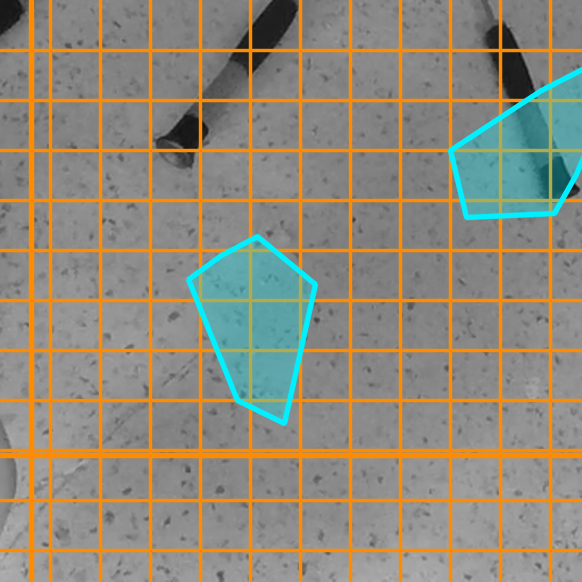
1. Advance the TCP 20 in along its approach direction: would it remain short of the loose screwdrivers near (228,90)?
No.
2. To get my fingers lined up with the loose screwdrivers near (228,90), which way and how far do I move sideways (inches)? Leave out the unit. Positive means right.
-2.1
